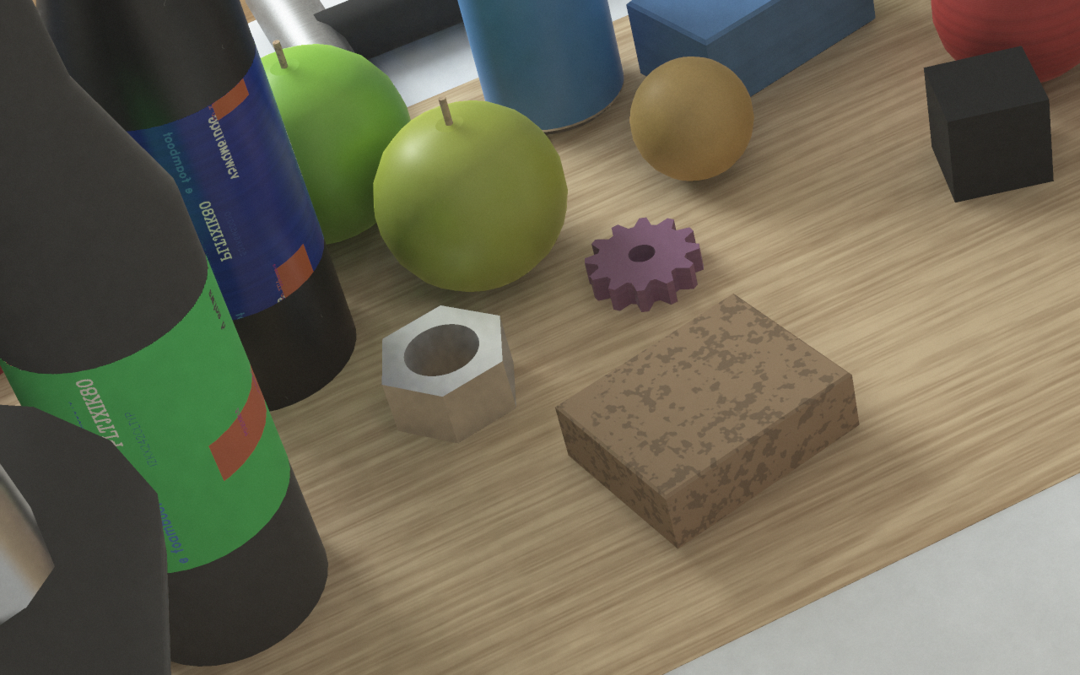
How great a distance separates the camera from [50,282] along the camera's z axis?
1.595 ft

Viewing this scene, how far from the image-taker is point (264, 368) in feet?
2.12

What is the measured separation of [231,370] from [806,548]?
167 millimetres

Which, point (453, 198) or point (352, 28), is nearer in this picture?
point (453, 198)

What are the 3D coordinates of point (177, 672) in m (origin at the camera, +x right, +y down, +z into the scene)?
(-0.104, 0.097, 0.577)

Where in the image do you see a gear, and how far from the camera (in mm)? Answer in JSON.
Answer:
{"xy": [644, 264], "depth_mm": 658}

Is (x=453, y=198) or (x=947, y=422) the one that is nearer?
(x=947, y=422)

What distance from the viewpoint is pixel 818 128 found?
2.331ft

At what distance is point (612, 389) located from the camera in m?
0.60

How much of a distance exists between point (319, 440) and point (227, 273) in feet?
0.20

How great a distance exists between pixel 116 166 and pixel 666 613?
0.635 feet

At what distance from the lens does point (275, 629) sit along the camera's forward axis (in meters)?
0.57

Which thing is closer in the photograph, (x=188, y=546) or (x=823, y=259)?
(x=188, y=546)

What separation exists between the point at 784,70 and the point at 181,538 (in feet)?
1.01

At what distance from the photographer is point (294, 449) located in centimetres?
64.0

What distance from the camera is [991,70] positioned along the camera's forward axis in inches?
25.93

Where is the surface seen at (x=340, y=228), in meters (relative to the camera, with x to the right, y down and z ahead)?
(-0.069, -0.038, 0.694)

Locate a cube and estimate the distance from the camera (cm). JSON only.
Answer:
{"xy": [989, 124], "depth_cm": 64.4}

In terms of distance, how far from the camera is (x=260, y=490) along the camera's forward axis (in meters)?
0.55
